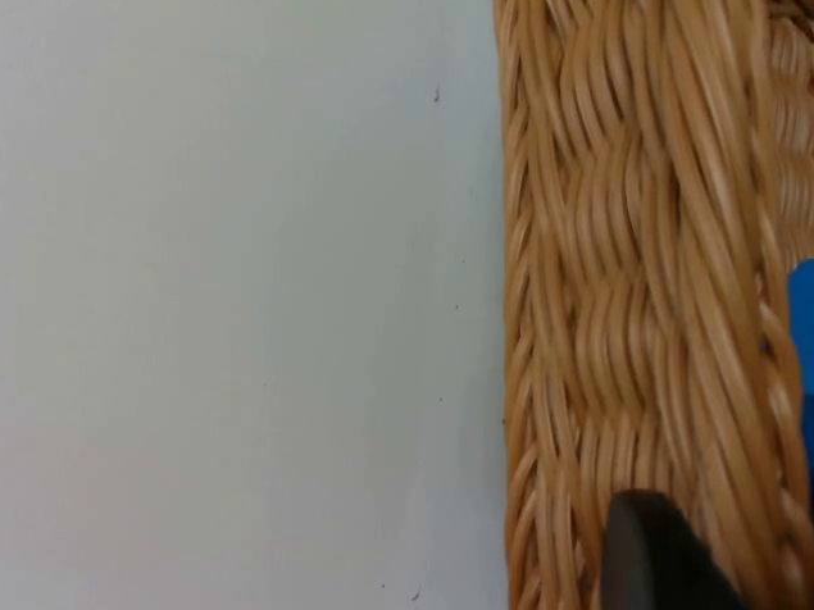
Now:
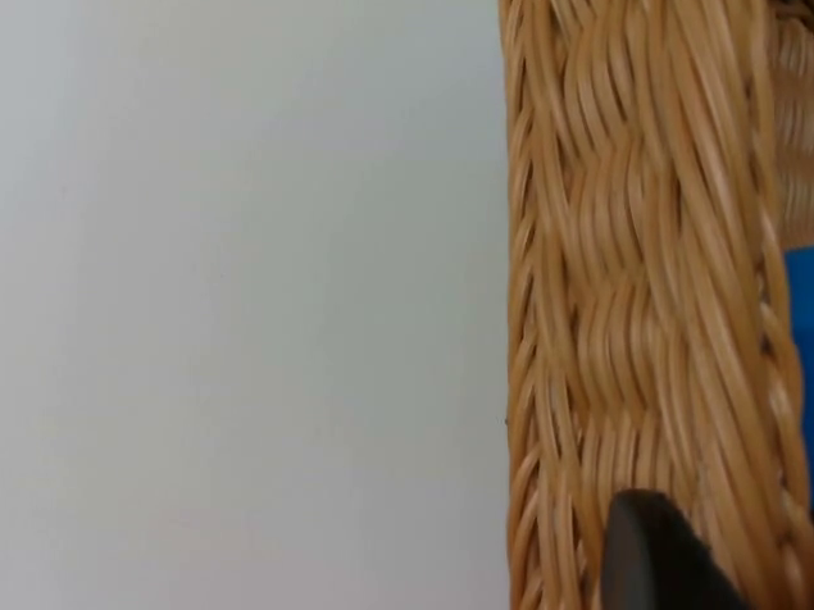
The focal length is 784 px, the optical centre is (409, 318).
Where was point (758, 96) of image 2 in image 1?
moved
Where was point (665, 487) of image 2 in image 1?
moved
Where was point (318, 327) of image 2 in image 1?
out of view
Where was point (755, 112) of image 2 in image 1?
moved
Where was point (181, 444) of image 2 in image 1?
out of view
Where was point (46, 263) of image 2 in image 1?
out of view
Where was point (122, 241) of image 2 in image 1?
out of view
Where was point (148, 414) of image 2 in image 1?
out of view
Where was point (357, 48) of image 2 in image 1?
out of view
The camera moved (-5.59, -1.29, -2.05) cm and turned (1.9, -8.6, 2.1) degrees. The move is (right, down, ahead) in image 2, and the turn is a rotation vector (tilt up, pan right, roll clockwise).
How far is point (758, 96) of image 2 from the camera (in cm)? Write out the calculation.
Same point in image 1: it moved, so can't triangulate
Depth ~ 12.0 cm
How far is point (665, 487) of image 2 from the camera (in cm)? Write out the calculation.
Same point in image 1: it moved, so can't triangulate
Depth ~ 12.1 cm
